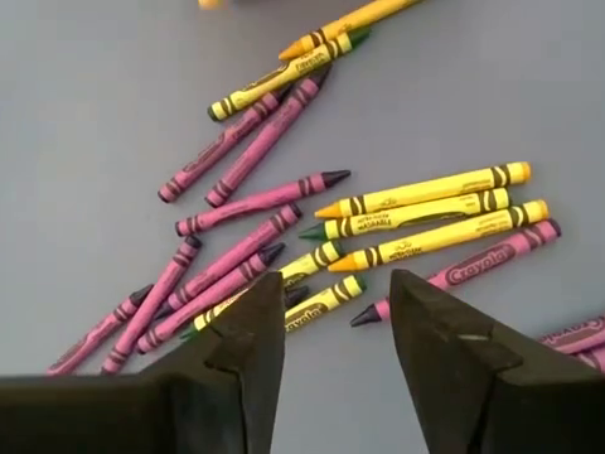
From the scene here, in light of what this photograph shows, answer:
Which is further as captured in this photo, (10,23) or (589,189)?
(10,23)

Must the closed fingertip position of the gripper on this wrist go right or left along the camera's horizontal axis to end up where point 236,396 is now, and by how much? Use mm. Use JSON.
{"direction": "left", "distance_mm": 18}

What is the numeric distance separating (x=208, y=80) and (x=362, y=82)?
8.6cm

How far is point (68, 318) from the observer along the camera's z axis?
225 millimetres

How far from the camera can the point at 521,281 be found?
0.17 m

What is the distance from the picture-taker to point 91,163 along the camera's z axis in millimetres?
239

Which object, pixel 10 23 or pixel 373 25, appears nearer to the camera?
pixel 373 25

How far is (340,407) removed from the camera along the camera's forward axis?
17.8 cm

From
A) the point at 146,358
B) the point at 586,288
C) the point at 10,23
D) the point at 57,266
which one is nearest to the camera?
the point at 586,288

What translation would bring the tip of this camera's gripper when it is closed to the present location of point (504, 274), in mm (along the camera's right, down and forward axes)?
(74, 1, 60)

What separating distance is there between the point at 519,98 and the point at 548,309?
90 millimetres

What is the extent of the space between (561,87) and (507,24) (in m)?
0.04

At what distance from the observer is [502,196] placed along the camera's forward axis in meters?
0.17

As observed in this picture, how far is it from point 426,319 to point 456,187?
0.10m

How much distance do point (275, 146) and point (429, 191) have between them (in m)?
0.08

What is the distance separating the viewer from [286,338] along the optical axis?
0.19m

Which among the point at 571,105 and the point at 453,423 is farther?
the point at 571,105

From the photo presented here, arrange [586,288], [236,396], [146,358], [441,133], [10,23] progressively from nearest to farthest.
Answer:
1. [236,396]
2. [586,288]
3. [441,133]
4. [146,358]
5. [10,23]

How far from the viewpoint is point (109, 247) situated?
0.739ft

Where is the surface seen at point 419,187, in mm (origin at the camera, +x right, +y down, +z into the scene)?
(51, -17, 179)

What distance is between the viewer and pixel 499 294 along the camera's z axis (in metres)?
0.17

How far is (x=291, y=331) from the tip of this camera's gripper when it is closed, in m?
0.09

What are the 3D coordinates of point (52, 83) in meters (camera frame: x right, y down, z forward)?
(-0.161, -0.092, 0.258)

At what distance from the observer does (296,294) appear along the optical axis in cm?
18.9

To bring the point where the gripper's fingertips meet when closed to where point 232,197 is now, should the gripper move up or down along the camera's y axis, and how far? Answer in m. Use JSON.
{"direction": "up", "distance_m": 0.033}

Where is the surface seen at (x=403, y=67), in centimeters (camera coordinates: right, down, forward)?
(4.8, -7.6, 19.6)

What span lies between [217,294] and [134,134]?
0.355ft
